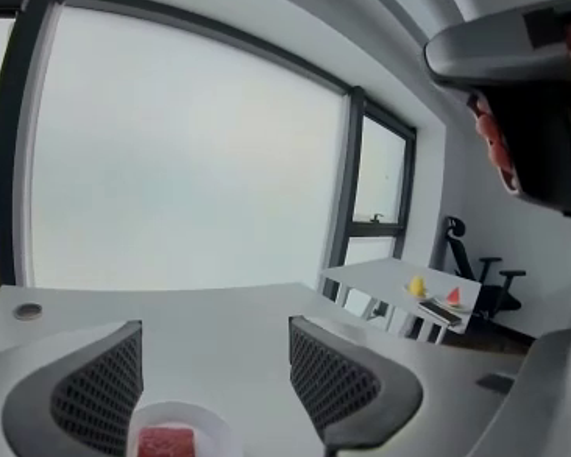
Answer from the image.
I'm trying to figure out if the spot at column 13, row 208 or the spot at column 105, row 364 is closer to the camera. Which?
The spot at column 105, row 364.

How far away does the spot at column 7, row 172 sit from the point where this was shot?
37.1 centimeters.

How far does the spot at column 134, row 261 lie from the point of view of this shot?
78.5 centimeters.

How far back from the lens is the spot at column 195, row 222?
92.0 centimeters.

